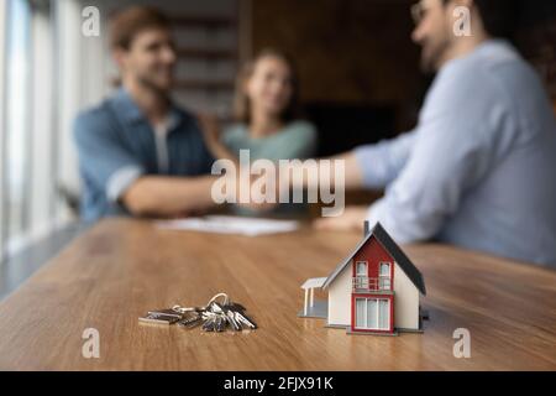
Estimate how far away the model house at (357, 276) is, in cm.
58.5
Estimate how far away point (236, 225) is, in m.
1.709
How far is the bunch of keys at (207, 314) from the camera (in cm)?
63.0
